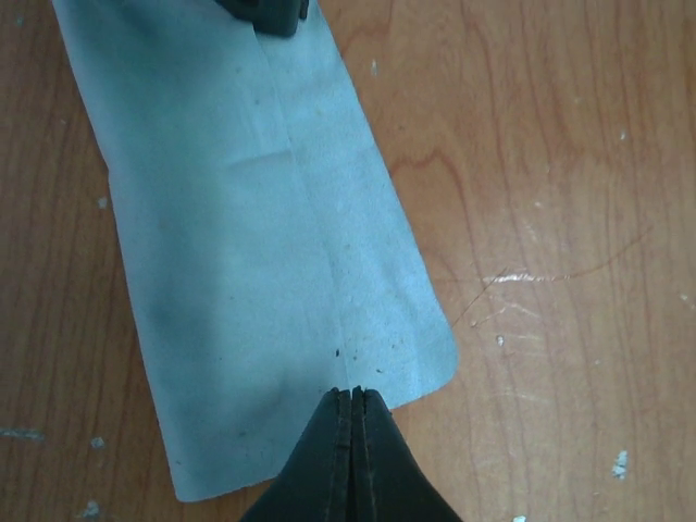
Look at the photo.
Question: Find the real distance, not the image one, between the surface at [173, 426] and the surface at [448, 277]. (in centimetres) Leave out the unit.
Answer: 8.3

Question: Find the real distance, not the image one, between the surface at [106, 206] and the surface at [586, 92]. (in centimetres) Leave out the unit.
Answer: 14.4

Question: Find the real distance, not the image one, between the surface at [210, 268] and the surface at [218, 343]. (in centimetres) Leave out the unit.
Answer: 2.0

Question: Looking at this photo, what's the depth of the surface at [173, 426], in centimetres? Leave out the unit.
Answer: 10.7

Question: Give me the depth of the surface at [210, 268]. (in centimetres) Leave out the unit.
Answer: 11.2

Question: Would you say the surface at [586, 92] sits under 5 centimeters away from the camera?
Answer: no

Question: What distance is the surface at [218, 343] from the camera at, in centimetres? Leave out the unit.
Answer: 11.0

